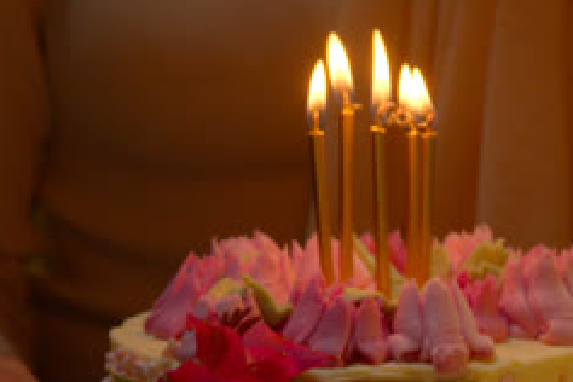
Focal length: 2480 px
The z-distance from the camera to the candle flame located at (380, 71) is 0.888 metres.
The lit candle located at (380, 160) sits 0.868 metres from the camera.
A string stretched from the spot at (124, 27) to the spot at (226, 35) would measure 0.048 metres.
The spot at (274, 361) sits 0.781 metres from the camera.
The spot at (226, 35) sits 1.142 metres from the camera.
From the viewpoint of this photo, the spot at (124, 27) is 1.150 metres away.
